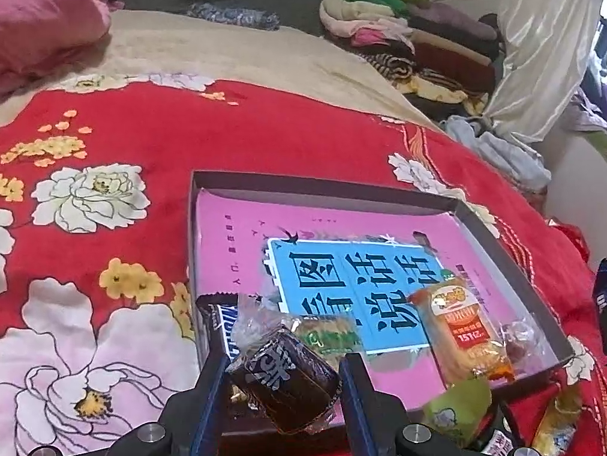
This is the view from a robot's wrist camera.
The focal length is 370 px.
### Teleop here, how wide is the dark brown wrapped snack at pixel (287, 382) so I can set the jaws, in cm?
3.3 cm

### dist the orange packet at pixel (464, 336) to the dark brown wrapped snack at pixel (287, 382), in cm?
17.3 cm

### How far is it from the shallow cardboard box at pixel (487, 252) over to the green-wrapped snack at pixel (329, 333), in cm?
24.7 cm

